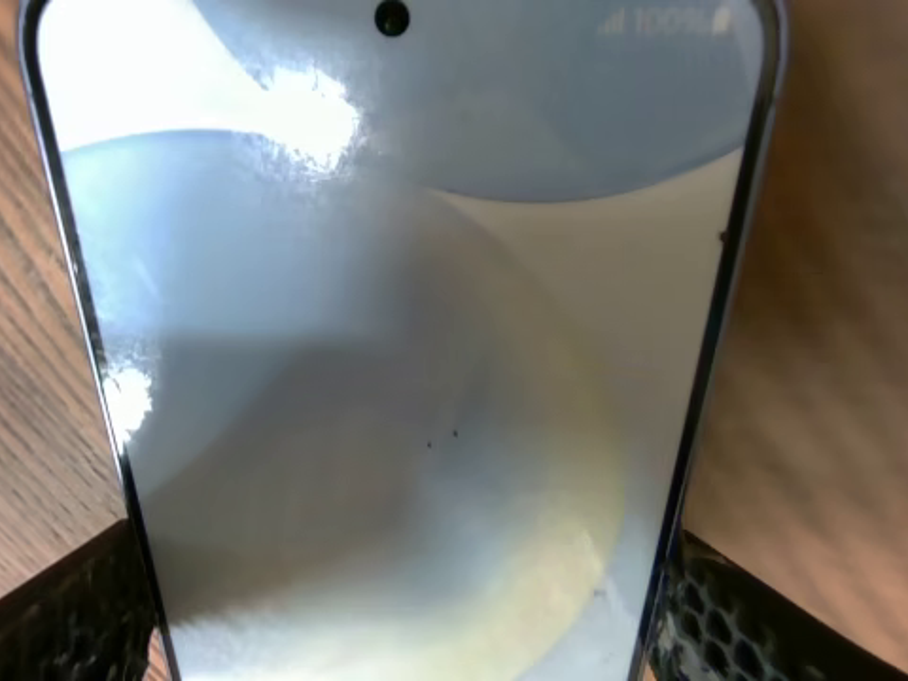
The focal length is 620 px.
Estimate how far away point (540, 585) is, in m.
0.085
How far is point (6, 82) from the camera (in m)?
0.087
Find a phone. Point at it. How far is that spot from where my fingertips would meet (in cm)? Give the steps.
Where the fingertips would meet: pixel (408, 558), depth ~ 9.5 cm
Phone: pixel (401, 197), depth ~ 6.7 cm
Ahead = object depth - fingertip depth = 6.7 - 9.5 = -2.8 cm
Right of the fingertips ~ 0.0 cm
Down from the fingertips ~ -4.9 cm
Distance = sqrt(ahead**2 + right**2 + down**2) = sqrt((-2.8)**2 + 0.0**2 + (-4.9)**2) = 5.6 cm
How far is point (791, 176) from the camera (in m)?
0.079
